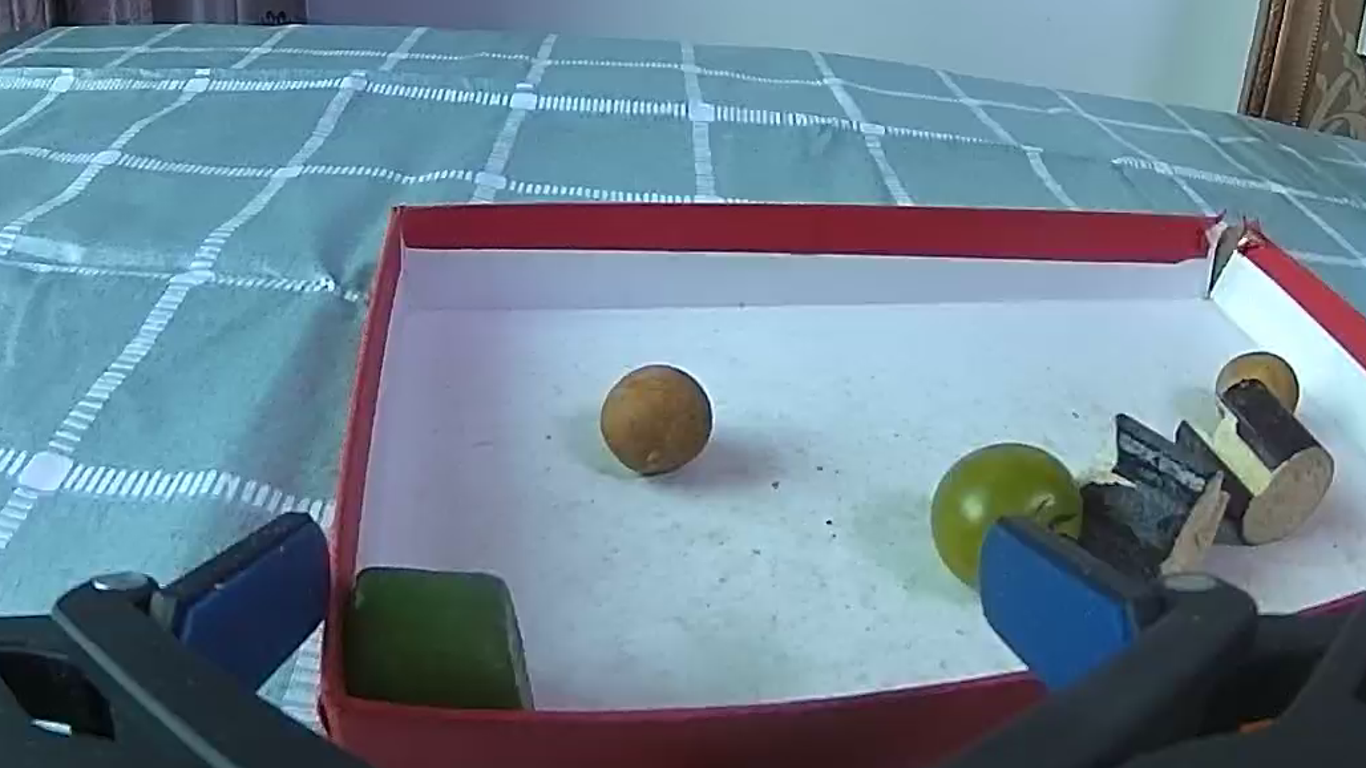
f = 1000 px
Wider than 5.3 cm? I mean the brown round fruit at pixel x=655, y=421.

no

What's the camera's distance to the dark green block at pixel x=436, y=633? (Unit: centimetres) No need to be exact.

About 15 cm from the camera.

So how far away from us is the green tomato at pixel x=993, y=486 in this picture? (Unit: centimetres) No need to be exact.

21 cm from the camera.

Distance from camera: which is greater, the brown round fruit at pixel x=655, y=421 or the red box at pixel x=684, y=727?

The brown round fruit, I'd say.

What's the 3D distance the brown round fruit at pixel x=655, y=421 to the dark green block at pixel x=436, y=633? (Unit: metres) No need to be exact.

~0.09 m

